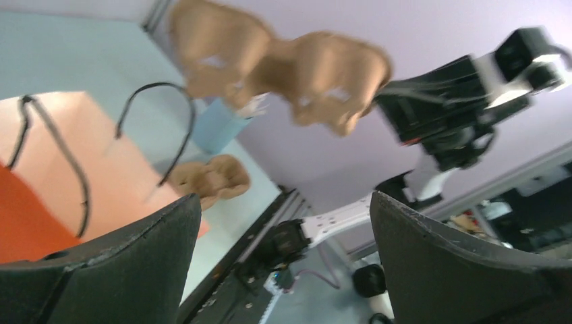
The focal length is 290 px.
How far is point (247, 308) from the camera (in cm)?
61.0
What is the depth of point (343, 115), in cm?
25.7
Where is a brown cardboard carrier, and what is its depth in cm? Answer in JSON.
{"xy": [326, 70], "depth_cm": 24.4}
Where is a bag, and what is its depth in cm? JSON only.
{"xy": [129, 192], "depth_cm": 34.6}
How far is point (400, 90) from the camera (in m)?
0.29
